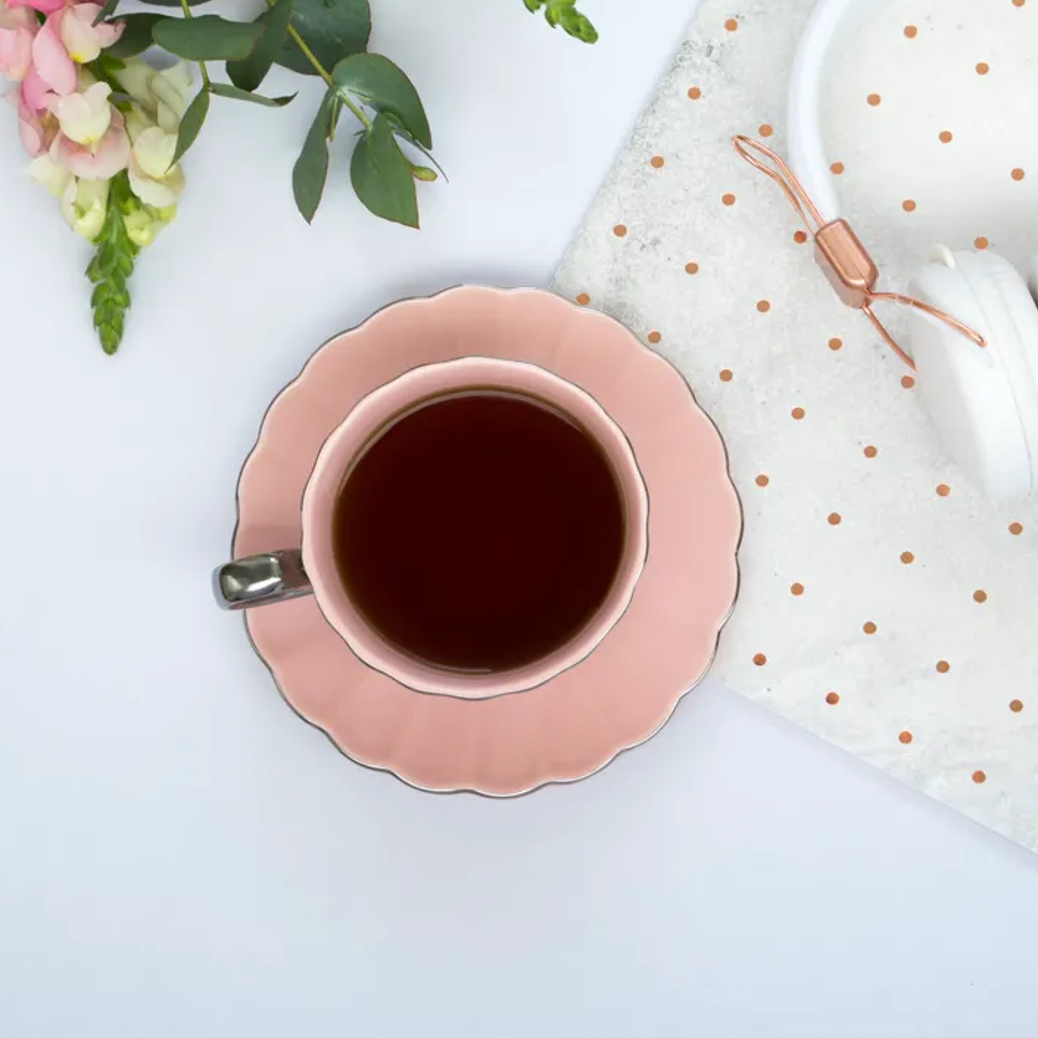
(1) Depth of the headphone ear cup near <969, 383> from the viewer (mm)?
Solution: Somewhere near 592mm.
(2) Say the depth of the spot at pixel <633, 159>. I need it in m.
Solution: It's 0.658m away.
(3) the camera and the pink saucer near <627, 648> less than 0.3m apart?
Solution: No.
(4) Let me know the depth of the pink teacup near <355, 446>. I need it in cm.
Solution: Roughly 60.3cm.
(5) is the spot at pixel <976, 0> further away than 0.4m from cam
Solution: Yes.
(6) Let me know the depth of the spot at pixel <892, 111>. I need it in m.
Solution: The camera is 0.652m from the spot at pixel <892, 111>.
